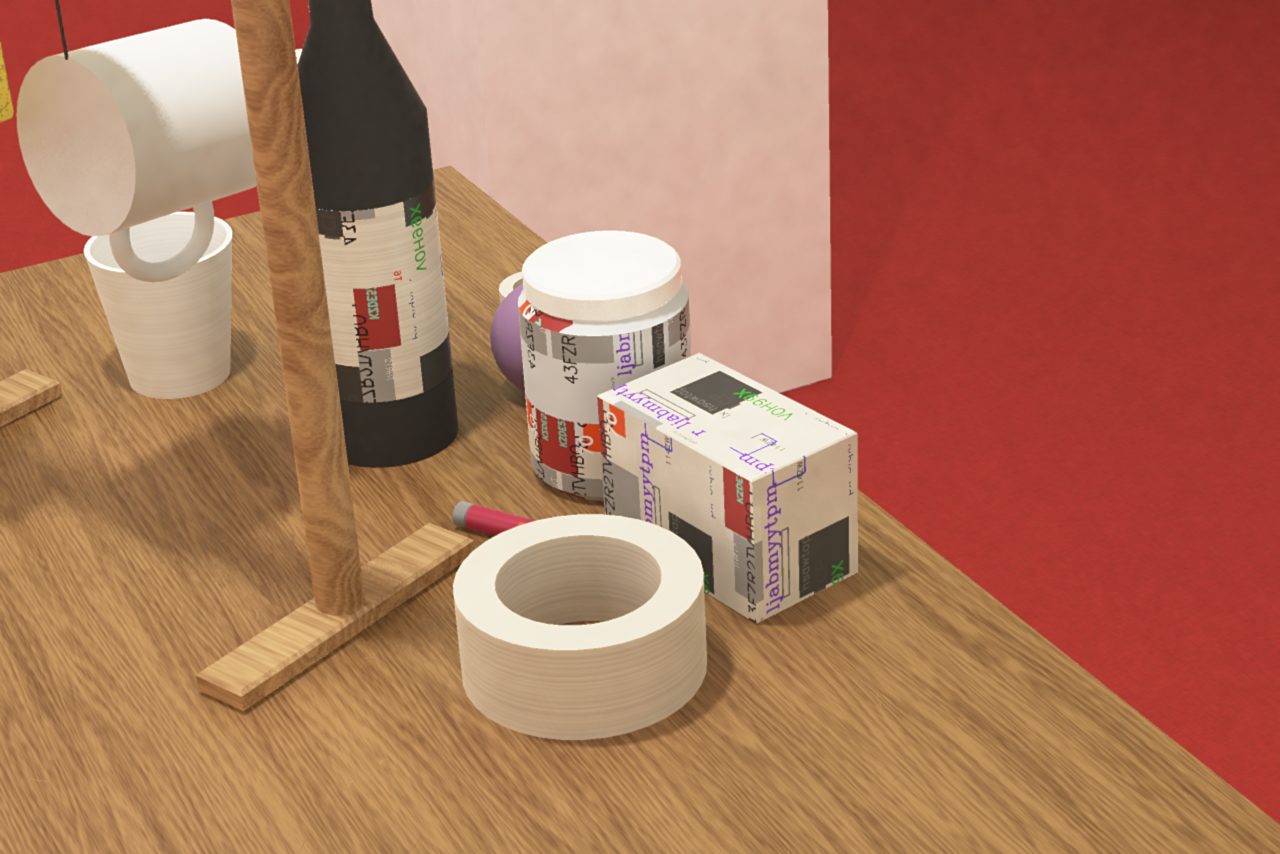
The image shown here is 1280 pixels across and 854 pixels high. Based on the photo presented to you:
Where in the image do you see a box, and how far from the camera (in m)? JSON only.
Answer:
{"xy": [734, 481], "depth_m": 1.072}

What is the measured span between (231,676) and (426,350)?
23.9cm

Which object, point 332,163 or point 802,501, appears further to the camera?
point 332,163

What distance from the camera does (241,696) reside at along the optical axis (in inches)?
41.36

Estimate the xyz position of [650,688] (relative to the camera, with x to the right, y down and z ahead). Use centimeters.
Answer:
(0.5, 11.5, 102.4)

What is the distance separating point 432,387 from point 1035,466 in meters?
1.41

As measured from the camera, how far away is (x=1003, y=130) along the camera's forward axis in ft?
11.13

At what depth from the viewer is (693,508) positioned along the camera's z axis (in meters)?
1.11

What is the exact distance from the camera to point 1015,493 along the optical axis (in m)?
2.49

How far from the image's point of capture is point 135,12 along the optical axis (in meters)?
4.07

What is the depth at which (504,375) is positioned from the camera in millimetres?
1301

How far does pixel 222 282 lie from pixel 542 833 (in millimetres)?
467

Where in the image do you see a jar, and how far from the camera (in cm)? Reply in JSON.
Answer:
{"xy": [593, 341], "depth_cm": 115.5}

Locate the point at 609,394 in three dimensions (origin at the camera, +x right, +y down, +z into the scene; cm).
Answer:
(-1.5, -1.6, 114.0)

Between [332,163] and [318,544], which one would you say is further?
[332,163]

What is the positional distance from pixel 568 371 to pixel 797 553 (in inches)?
6.17

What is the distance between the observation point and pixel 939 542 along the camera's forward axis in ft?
7.91

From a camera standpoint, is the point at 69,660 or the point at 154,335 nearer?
the point at 69,660

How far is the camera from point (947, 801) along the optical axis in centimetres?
97.5
